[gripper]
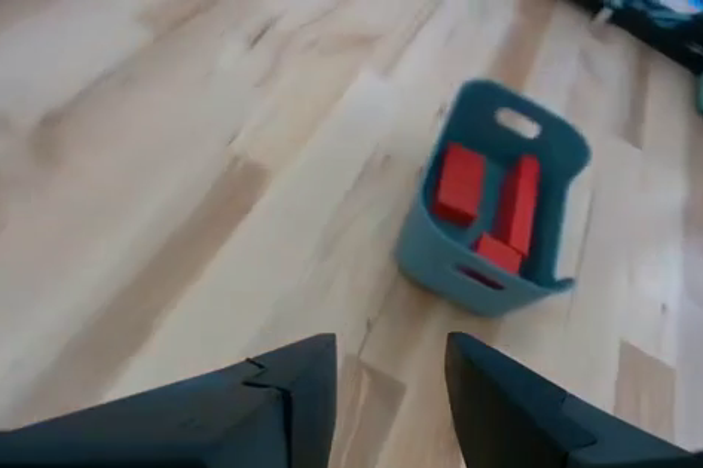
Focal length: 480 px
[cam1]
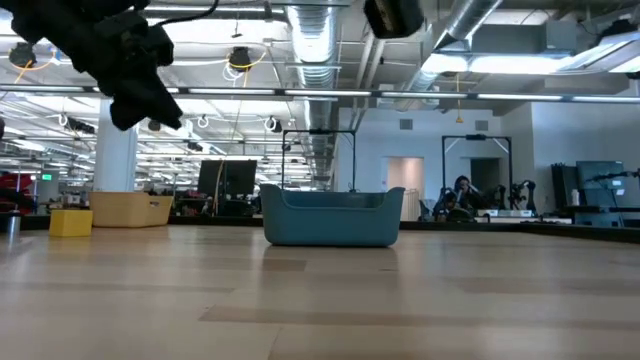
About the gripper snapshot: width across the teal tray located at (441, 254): 4 inches
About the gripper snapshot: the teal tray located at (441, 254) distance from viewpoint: 11 inches
